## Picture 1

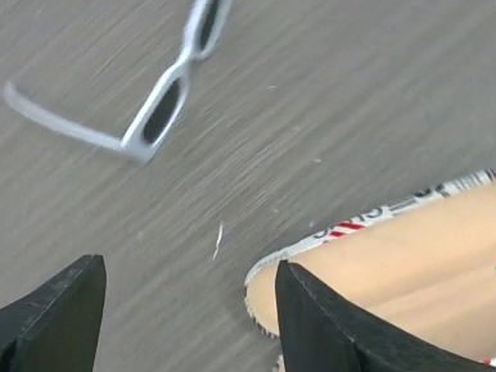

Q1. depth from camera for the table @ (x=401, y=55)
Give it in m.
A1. 0.345 metres

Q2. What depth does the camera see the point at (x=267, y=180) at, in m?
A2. 0.337 metres

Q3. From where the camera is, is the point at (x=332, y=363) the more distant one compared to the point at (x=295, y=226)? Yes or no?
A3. no

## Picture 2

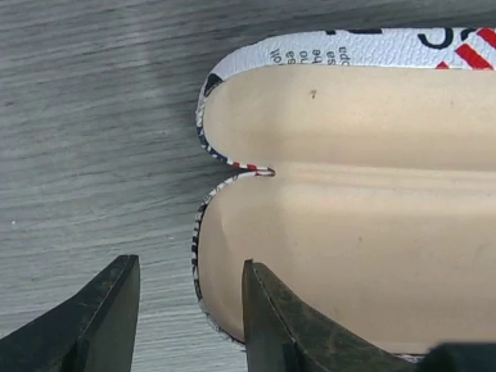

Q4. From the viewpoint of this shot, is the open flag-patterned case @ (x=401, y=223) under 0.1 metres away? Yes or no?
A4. no

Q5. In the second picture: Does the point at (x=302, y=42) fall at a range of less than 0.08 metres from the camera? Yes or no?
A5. no

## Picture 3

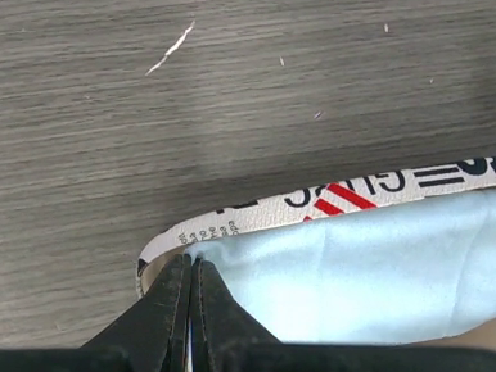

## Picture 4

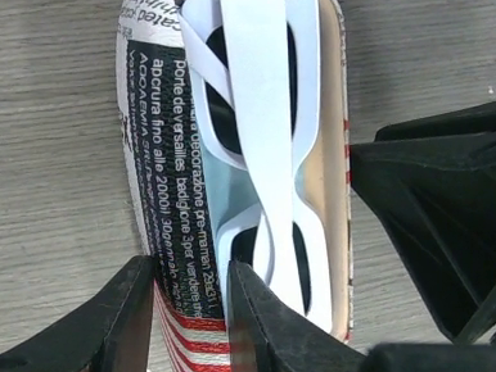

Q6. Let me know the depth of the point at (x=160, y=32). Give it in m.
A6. 0.139 metres

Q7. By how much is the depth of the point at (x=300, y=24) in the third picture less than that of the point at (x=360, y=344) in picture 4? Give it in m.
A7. 0.064 metres

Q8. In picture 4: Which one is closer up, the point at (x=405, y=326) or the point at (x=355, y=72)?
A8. the point at (x=355, y=72)

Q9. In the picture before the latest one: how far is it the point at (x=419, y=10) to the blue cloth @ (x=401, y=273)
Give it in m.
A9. 0.104 metres

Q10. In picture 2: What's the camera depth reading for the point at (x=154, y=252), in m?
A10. 0.187 metres

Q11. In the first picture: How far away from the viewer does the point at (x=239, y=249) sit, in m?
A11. 0.327 metres

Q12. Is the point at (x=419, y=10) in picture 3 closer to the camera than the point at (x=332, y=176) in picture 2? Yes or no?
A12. no

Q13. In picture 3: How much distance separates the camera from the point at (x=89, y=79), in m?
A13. 0.182 metres

